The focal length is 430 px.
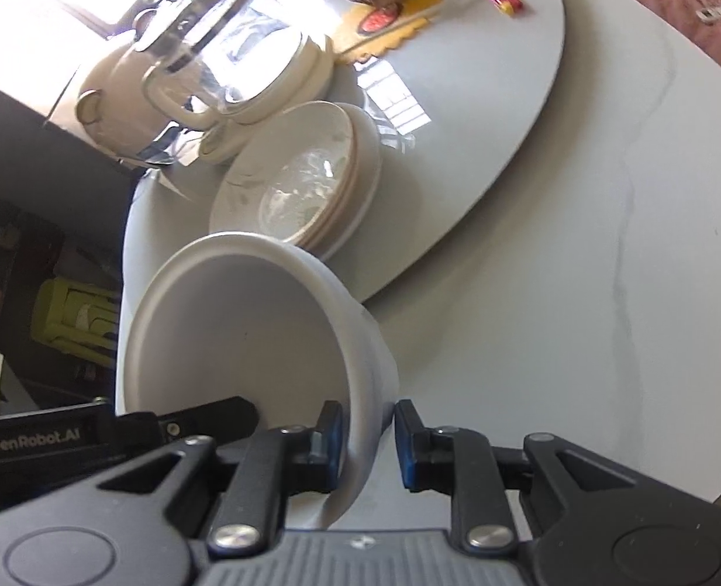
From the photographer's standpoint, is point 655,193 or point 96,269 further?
point 96,269

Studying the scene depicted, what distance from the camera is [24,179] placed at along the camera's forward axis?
4.243ft

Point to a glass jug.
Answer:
(206, 69)

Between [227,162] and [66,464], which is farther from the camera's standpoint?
[227,162]

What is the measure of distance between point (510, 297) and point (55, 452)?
28.8 centimetres

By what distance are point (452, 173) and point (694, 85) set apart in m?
0.24

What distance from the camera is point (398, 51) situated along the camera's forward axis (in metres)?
0.45

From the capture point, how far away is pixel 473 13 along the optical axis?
1.322ft

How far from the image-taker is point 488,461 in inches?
3.19

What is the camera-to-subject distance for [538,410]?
10.32 inches

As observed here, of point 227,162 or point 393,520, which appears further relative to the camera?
point 227,162

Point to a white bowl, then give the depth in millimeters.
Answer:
(241,343), 173 millimeters

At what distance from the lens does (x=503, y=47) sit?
361mm

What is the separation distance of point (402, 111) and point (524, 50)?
0.454 feet

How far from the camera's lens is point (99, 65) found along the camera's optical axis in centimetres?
52.1

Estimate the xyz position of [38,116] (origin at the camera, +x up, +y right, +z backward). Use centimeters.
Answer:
(60.9, -108.6, -108.0)

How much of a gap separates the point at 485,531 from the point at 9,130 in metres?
1.74

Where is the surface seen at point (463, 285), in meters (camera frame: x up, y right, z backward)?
(0.006, 0.078, -0.326)

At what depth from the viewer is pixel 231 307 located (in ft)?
0.54
